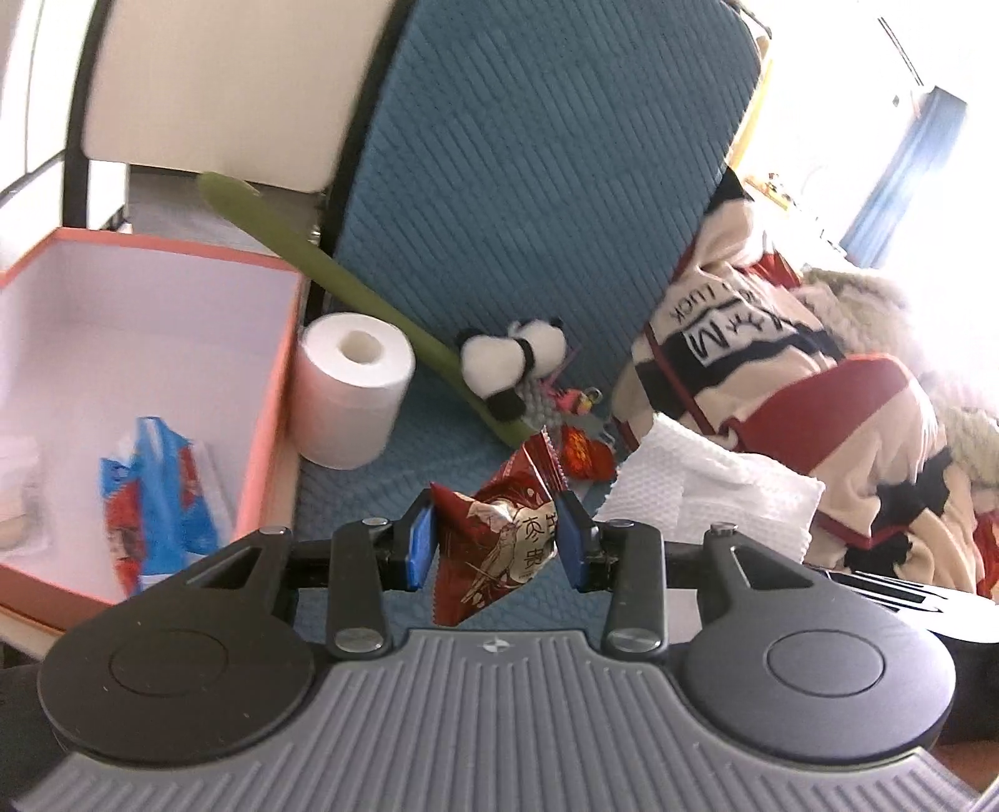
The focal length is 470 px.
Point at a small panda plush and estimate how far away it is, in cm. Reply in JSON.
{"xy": [532, 350], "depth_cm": 43.4}
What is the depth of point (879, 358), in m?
0.358
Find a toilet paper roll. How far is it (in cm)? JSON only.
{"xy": [355, 365], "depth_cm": 35.3}
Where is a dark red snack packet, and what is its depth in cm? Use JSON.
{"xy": [497, 534], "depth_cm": 13.3}
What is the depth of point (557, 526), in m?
0.132
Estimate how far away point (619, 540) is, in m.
0.106
